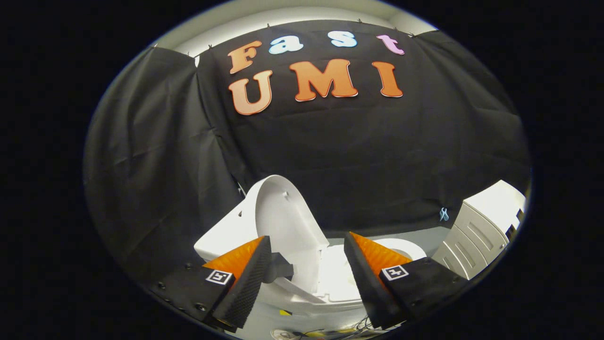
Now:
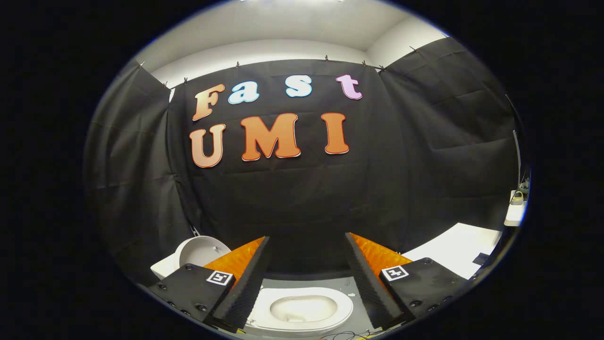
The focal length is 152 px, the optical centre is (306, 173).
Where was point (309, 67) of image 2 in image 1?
[346, 26]
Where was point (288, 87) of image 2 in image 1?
[332, 39]
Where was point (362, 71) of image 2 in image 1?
[397, 34]
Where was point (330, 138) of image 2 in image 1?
[383, 82]
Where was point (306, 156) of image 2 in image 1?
[363, 97]
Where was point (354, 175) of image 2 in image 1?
[409, 120]
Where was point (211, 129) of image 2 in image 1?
[255, 77]
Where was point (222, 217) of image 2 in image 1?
[273, 167]
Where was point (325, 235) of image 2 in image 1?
[382, 181]
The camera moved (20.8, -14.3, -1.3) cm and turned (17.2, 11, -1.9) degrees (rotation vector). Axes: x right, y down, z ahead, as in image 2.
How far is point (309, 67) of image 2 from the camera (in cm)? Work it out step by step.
Same point in image 1: (346, 26)
Lens distortion: too large to triangulate
Estimated depth ≈ 98.9 cm
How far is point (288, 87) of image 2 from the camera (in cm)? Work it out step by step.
Same point in image 1: (332, 39)
Lens distortion: too large to triangulate
Estimated depth ≈ 97.4 cm
